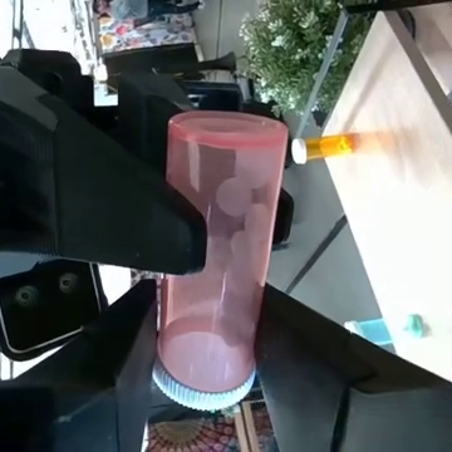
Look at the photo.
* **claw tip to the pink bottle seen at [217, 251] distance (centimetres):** 2.6
